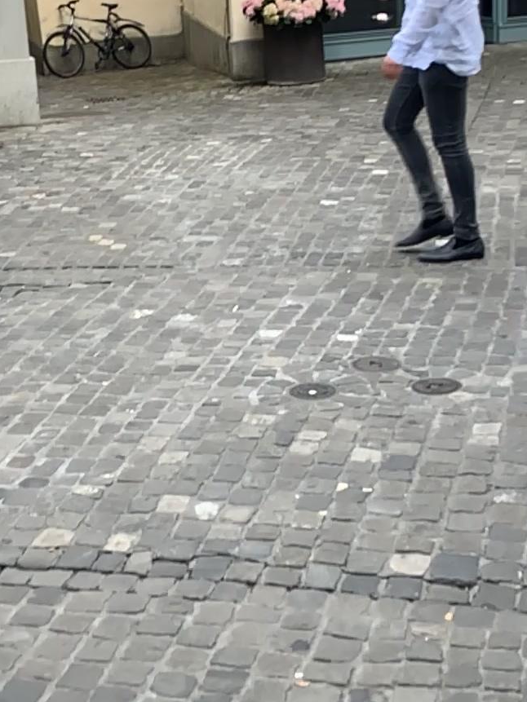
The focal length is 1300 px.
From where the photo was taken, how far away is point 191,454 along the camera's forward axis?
409 cm

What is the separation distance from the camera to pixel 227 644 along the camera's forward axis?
3.07m

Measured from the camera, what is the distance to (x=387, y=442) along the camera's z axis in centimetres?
409

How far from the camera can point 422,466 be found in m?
3.91

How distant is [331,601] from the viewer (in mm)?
3234

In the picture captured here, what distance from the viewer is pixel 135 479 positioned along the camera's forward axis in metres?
3.95

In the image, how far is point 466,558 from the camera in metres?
3.39
